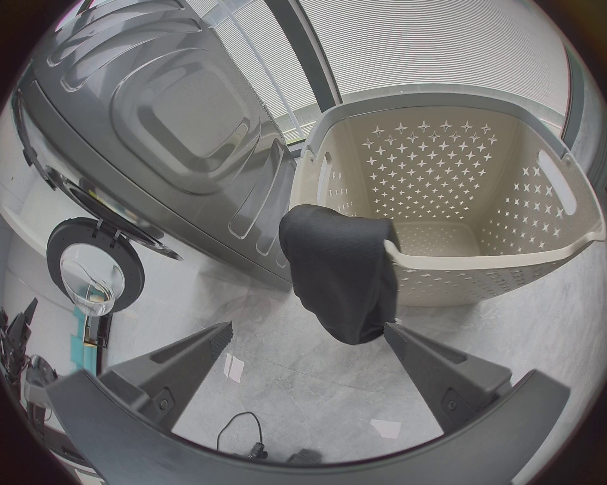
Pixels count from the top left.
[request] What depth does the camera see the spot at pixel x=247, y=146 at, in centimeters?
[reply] 30.9
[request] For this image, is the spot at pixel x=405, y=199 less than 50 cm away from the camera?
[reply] Yes.
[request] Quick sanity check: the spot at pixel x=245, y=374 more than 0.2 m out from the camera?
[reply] Yes.
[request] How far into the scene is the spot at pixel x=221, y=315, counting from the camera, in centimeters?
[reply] 56.9
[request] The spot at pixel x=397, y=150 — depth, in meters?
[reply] 0.256
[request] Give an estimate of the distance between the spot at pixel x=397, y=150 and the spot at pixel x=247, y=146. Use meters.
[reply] 0.302
